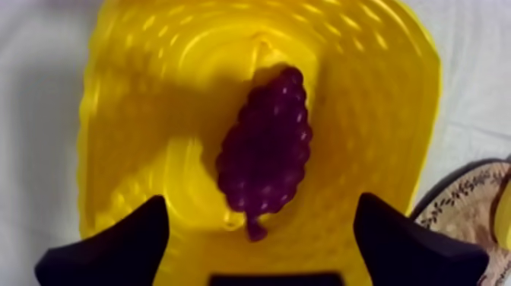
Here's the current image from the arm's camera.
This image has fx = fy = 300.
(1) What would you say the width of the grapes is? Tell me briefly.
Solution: Maybe 71 mm.
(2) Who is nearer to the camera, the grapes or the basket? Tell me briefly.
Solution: The basket is closer to the camera.
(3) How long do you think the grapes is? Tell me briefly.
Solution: It's 122 mm long.
